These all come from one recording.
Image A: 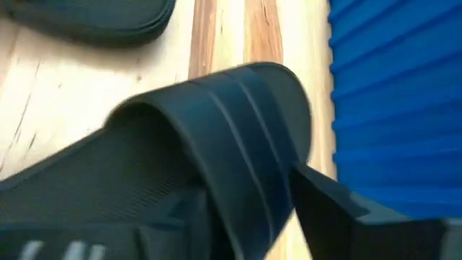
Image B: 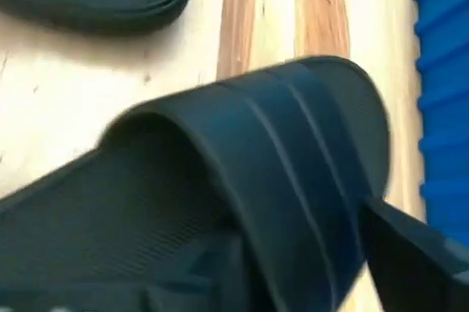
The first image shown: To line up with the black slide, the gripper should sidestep left.
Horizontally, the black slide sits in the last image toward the left.
